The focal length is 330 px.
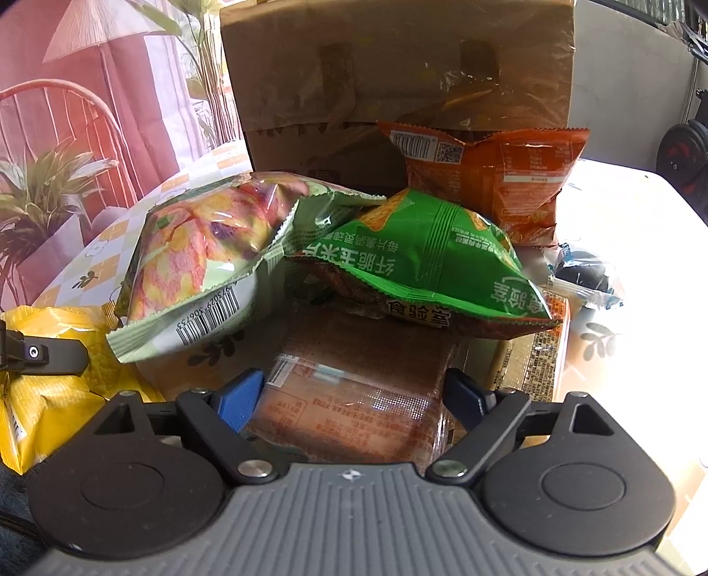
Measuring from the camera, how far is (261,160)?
1.025 feet

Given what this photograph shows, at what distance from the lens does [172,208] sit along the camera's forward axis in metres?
0.150

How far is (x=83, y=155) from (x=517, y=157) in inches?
23.37

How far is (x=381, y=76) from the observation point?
0.213 meters

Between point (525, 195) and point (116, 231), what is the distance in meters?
0.517

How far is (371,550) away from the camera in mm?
37

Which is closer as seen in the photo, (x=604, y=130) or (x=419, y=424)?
(x=419, y=424)

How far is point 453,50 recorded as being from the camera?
0.181 m

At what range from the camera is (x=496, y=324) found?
137 mm

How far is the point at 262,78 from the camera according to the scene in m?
0.245

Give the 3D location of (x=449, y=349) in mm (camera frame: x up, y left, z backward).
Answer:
(-27, -46, -149)

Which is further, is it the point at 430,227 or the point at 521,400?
the point at 430,227

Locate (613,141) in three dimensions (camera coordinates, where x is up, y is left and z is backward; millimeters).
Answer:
(779, -1357, -1164)

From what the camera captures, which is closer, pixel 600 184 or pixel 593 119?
pixel 600 184

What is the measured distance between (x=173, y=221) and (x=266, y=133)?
189 millimetres

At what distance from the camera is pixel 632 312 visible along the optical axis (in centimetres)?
19.3

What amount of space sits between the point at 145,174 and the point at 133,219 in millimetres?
160
